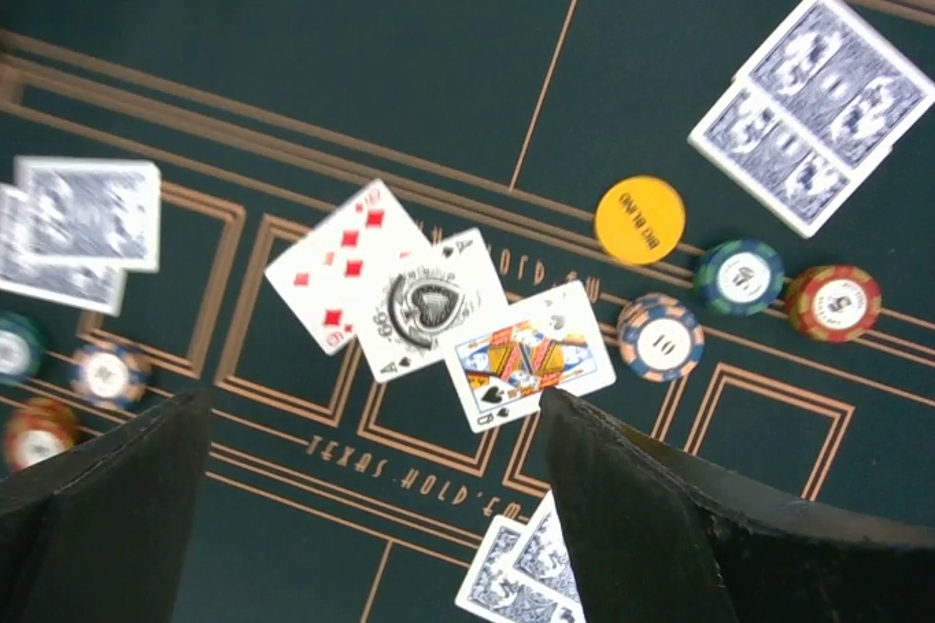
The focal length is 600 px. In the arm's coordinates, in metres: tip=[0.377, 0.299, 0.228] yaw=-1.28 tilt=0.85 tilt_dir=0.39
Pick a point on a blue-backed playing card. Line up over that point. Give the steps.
Blue-backed playing card: pixel (499, 598)
Where the gripper would land: (416, 383)
Gap right in the image ≈ 0.049 m
Gap up in the image ≈ -0.132 m
Image right, in the arm's axes = (cos(yaw), sin(yaw)) = (cos(-1.28), sin(-1.28)) = (0.287, -0.958)
Image up, in the arm's axes = (-sin(yaw), cos(yaw)) = (0.958, 0.287)
Move = gap right * image right + gap up * image up = 0.049 * (0.287, -0.958) + (-0.132) * (0.958, 0.287) = (-0.112, -0.085) m
Goal = tip + move = (0.377, 0.299) + (-0.112, -0.085) = (0.265, 0.214) m
Length of the move = sqrt((-0.112)^2 + (-0.085)^2) = 0.141 m
Lined up already (within 0.02 m)? 0.141 >= 0.02, so no
